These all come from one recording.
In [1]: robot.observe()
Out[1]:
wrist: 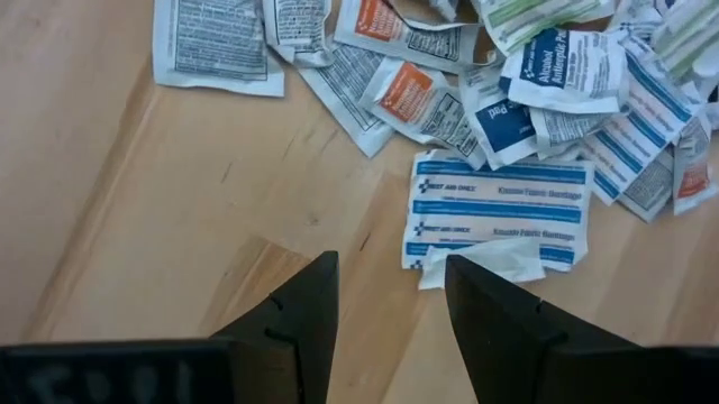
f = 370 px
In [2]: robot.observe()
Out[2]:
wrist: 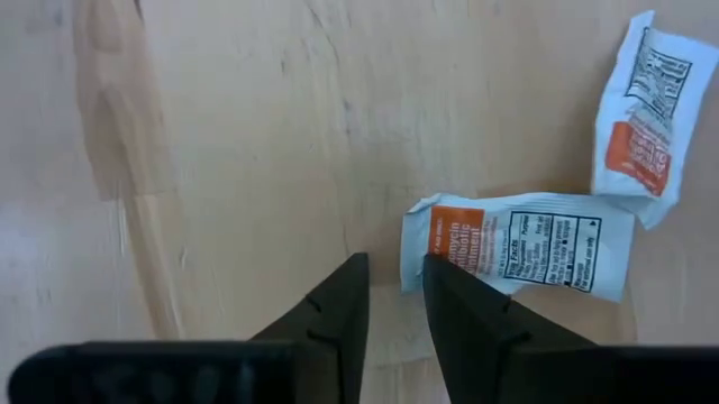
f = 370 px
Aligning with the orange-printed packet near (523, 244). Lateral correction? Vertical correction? 36 mm to the right; 10 mm up
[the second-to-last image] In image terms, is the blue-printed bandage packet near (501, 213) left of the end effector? no
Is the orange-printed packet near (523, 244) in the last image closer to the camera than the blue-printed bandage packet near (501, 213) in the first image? yes
